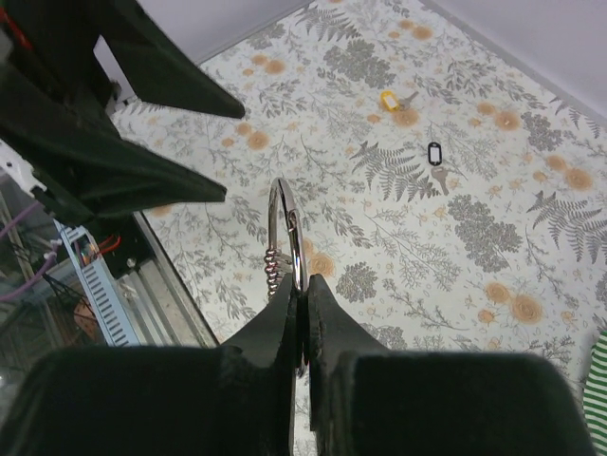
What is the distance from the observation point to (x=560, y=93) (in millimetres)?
651

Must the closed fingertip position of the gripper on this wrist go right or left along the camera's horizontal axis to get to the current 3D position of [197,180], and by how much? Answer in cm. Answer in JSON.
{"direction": "left", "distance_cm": 6.2}

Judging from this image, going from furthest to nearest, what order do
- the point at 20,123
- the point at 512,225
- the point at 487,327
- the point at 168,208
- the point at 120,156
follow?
the point at 168,208 > the point at 512,225 > the point at 487,327 > the point at 120,156 > the point at 20,123

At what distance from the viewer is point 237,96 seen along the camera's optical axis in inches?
28.05

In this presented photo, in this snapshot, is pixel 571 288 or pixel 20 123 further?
pixel 571 288

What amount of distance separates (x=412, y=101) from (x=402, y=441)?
28.08 inches

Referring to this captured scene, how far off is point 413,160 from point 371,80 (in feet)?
0.637

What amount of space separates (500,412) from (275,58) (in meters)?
0.808

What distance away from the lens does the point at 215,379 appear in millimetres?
33

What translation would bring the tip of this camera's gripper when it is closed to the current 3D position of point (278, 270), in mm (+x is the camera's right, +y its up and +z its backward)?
(-14, -2, -49)

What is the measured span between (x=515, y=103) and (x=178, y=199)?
0.649 m

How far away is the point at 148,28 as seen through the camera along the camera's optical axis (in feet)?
0.670

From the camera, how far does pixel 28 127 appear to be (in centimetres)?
15.0

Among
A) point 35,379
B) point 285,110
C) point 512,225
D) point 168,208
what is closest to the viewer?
point 35,379

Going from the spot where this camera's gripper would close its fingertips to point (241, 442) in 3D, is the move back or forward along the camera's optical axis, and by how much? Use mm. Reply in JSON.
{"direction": "back", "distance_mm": 113}

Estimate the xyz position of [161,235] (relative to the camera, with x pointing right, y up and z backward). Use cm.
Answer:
(-23.6, -0.5, -60.2)

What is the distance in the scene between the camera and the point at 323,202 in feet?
1.969

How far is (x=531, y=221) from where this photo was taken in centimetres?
55.5

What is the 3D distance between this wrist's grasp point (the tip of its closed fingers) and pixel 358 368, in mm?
116

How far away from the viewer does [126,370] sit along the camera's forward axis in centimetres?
3.3

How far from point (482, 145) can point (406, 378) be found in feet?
2.199

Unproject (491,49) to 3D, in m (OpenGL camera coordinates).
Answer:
(0.357, 0.352, -0.709)

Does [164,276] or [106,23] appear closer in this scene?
[106,23]

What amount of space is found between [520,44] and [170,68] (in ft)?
2.360

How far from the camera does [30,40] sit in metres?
0.164

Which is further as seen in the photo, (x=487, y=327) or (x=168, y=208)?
(x=168, y=208)

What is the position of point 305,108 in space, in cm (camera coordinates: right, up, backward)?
(-0.2, 22.8, -68.5)
